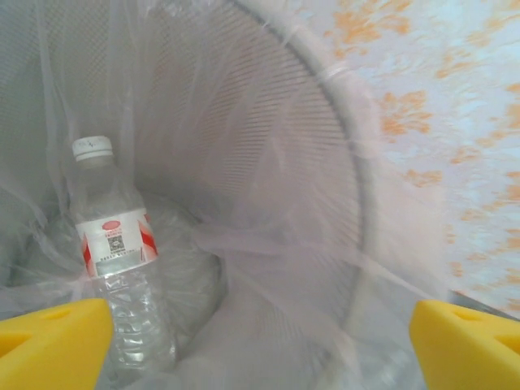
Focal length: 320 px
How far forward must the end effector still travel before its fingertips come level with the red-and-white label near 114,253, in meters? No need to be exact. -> ~0.15 meters.
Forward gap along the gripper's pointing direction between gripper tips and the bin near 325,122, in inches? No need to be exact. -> ~4 inches.
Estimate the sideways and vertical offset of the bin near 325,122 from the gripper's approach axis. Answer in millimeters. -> Right: 36 millimeters, then up: 31 millimeters.
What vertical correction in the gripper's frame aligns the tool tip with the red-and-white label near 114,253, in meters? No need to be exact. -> Down: 0.09 meters.
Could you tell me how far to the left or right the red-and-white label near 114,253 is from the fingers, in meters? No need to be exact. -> Left: 0.12 meters.
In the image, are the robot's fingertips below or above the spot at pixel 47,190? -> Below.
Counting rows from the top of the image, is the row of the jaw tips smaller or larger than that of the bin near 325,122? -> Larger.
